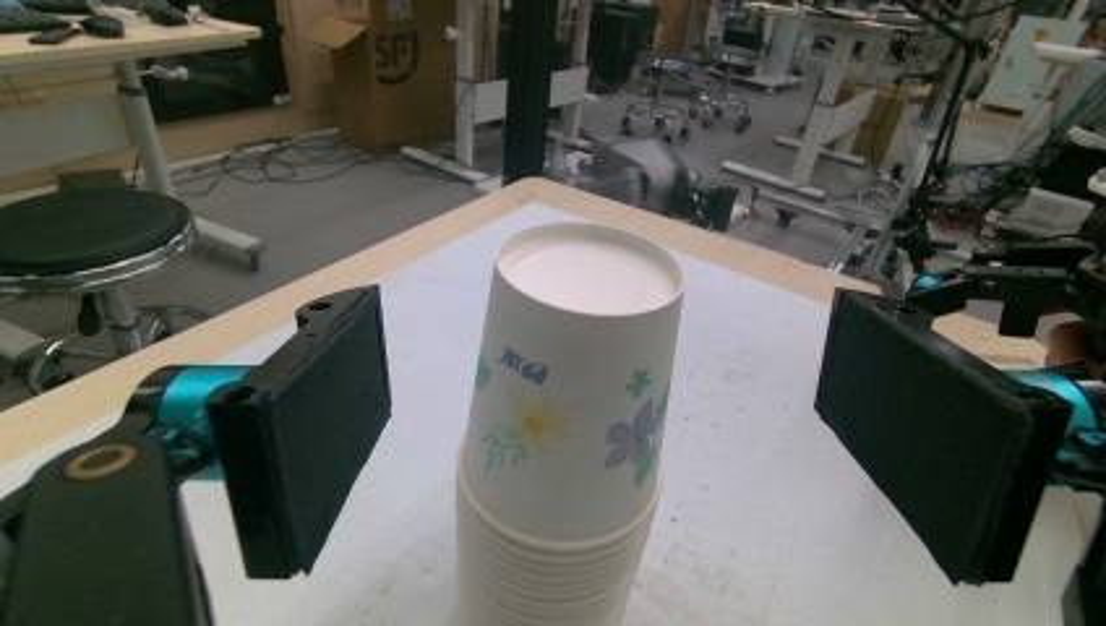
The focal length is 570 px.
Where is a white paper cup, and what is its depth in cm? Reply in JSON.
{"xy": [582, 322], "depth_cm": 13.9}
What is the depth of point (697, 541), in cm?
29.8
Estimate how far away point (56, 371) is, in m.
1.10
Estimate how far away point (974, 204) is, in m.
2.47
